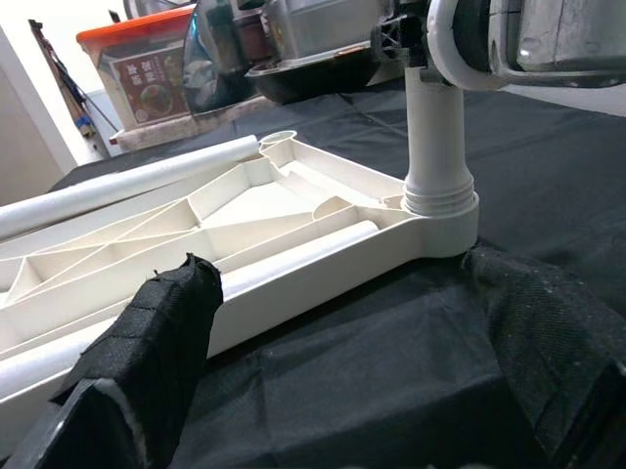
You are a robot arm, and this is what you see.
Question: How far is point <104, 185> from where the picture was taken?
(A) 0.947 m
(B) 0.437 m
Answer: (B) 0.437 m

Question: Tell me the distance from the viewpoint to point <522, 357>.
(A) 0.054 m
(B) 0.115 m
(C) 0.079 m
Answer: (C) 0.079 m

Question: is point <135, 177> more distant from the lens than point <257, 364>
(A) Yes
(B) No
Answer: (A) Yes

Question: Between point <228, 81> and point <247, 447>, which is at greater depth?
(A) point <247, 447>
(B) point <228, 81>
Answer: (B) point <228, 81>

